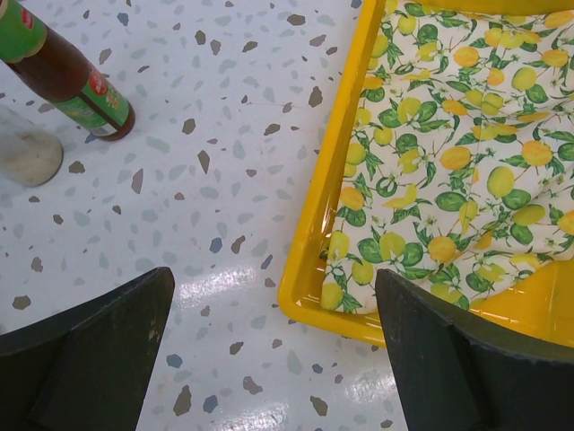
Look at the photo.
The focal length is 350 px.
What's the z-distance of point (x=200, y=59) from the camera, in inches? 15.6
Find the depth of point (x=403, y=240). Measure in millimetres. 295
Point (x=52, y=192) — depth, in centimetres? 37.4
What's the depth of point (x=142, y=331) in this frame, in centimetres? 11.5
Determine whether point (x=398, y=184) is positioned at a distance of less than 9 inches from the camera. no
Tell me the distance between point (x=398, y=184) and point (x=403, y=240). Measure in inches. 2.0
